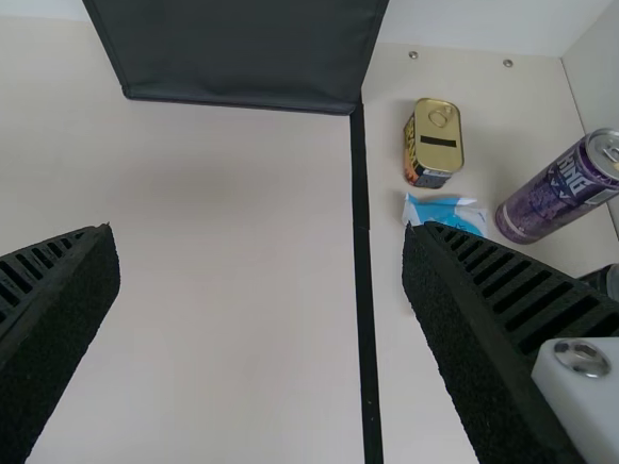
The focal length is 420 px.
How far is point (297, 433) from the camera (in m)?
0.382
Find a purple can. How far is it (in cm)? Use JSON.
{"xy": [591, 171], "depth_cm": 35.4}
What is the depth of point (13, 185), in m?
0.465
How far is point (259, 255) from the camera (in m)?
0.451
